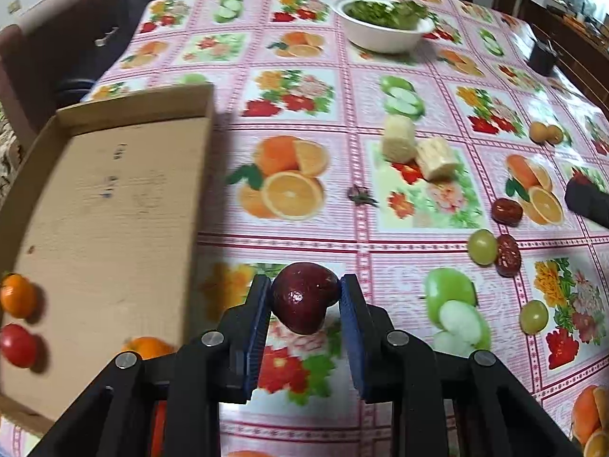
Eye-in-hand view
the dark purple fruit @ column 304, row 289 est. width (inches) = 0.9
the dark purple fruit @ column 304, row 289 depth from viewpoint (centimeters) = 10.8
